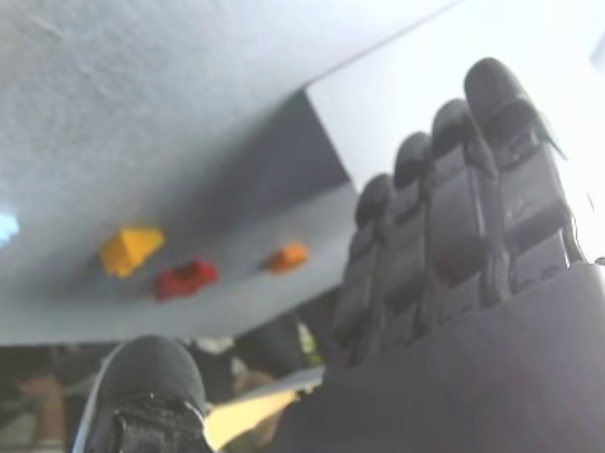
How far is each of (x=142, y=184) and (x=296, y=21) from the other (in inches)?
5.60

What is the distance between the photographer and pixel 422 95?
0.262 m

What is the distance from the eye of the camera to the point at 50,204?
0.296 metres

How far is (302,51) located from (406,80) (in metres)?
0.058

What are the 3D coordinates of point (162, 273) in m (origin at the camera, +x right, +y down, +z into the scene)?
(-0.127, 0.044, 0.465)

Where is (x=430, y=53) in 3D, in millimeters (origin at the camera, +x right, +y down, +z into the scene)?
(71, -96, 266)

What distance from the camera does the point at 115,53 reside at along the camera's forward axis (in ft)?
0.704

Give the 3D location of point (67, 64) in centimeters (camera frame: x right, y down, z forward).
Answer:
(-9.2, -6.4, 21.1)

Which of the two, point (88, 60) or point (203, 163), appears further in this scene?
point (203, 163)

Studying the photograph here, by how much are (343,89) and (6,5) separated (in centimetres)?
15.5

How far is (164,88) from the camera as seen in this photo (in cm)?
24.5

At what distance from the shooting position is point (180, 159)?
30.6 centimetres

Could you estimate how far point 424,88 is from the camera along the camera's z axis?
0.262m

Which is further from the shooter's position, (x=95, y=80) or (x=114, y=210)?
(x=114, y=210)

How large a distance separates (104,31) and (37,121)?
5.8 centimetres

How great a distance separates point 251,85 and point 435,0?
0.357 ft

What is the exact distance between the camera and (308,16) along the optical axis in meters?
0.238

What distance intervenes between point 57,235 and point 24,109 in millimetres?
125

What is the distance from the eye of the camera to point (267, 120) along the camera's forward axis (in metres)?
0.303

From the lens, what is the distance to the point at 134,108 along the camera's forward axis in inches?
9.84

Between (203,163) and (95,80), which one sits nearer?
(95,80)
